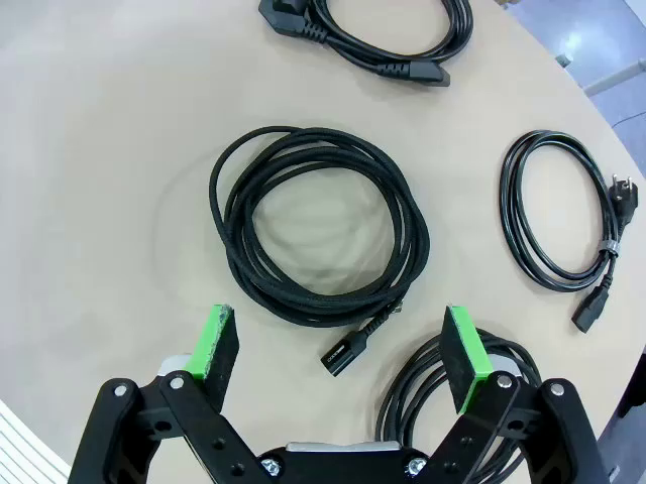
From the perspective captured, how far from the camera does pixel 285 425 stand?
0.24 m

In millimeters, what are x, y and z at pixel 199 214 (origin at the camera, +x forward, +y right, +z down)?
(239, -86, -26)

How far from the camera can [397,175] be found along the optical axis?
244 mm

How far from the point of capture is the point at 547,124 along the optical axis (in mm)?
292

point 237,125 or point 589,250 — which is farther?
point 589,250

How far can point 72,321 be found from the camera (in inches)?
8.69

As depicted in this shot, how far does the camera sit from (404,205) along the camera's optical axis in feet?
0.81

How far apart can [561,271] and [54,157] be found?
0.43m

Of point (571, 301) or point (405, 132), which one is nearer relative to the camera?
point (405, 132)

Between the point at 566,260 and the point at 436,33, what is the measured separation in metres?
0.24

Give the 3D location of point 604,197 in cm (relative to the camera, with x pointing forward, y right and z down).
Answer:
(29.5, 29.0, -5.7)

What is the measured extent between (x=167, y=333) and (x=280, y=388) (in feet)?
0.29

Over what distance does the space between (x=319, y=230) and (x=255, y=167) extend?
6.1 centimetres

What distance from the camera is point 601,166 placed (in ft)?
1.00

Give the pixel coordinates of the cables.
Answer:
(317,236)

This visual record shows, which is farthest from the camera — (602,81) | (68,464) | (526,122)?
(602,81)

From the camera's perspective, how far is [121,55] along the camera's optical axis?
0.23m

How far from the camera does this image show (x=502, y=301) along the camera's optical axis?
10.86 inches
